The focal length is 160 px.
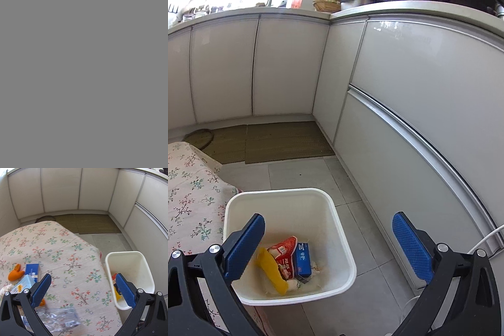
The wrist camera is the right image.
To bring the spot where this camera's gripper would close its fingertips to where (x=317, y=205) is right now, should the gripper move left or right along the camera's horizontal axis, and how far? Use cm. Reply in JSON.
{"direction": "left", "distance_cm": 3.7}

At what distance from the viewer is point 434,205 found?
1.054 ft

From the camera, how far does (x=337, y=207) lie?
64.3cm

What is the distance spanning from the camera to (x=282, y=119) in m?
1.010

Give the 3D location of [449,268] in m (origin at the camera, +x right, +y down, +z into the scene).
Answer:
(0.052, 0.044, 0.047)

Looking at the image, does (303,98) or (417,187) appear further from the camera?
(303,98)

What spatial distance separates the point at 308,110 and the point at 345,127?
470 millimetres

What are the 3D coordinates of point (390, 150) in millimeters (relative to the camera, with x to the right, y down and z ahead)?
(160, -51, 450)

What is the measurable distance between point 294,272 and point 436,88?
0.598 metres

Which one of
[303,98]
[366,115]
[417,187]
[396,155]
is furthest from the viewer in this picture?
[303,98]

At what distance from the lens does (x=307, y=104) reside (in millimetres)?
985

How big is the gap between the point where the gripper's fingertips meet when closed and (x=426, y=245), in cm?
8.1

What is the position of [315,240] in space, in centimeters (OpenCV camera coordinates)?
(-6.0, 21.2, 42.9)

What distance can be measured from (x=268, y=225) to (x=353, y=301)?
1.191 ft

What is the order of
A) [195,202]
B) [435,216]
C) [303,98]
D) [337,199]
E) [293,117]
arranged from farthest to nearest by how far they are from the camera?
[293,117] > [303,98] > [337,199] > [435,216] > [195,202]

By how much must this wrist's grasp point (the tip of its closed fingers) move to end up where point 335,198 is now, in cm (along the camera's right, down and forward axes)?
(0.5, 9.2, 54.7)

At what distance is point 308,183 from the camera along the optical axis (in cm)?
70.2

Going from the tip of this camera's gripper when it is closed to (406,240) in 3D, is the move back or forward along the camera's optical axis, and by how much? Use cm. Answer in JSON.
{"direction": "back", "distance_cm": 4.5}

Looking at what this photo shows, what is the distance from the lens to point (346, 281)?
218 mm

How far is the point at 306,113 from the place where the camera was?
1033 mm

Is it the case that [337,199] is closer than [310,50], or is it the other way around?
[337,199]

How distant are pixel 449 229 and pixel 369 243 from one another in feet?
1.088

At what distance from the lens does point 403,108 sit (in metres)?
0.381

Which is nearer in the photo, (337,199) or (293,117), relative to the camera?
(337,199)

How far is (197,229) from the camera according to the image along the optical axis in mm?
198

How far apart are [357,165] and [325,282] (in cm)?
43.4

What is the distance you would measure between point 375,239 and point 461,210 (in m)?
0.382
